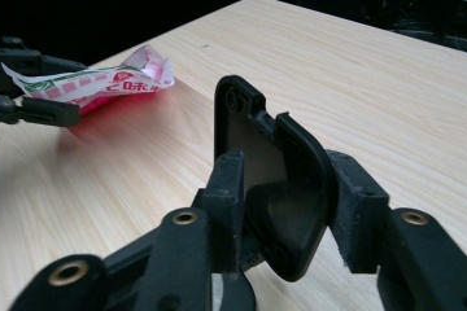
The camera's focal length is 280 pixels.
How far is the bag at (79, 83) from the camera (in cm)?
31.4
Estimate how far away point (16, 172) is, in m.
0.316
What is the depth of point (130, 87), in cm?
31.9
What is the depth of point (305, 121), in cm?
32.7
